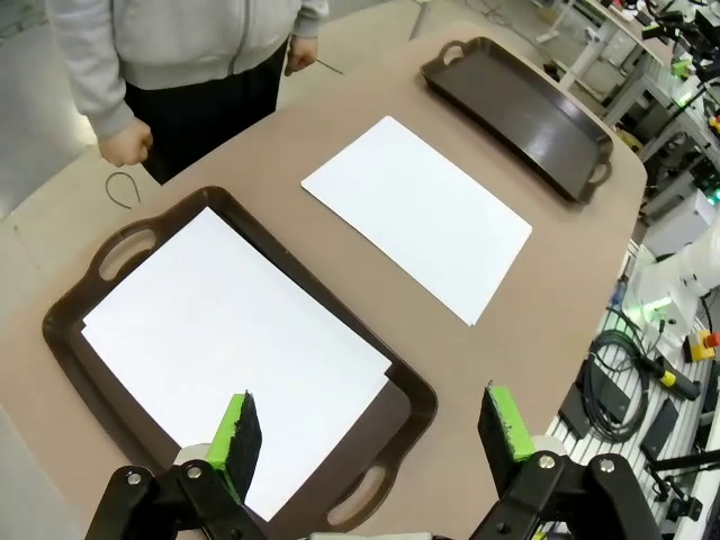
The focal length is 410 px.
1. How far does the point at (624, 93) lie from the point of view of this shot?
(1) 164 cm (2) 254 cm (3) 106 cm
(1) 164 cm
2. How far apart, point to point, are the papered tray seen at (411, 388) and the point at (531, 98)?
(1) 67 cm (2) 40 cm
(1) 67 cm
3. How much farther from the camera is the point at (622, 62) than the point at (531, 98)?
(1) 104 cm (2) 216 cm (3) 50 cm
(2) 216 cm
4. Camera-to-papered tray seen at (411, 388) range?
(1) 45 cm (2) 24 cm (3) 81 cm
(1) 45 cm
5. What's the range from the camera to the point at (423, 322)?
(1) 100 cm (2) 50 cm (3) 142 cm (4) 71 cm
(2) 50 cm
6. Farther one, the point at (542, 89) or the point at (533, 515)?
(1) the point at (542, 89) (2) the point at (533, 515)
(1) the point at (542, 89)
7. Are the camera and the point at (668, 173) less than 100 cm apart?
(1) No (2) Yes
(1) No
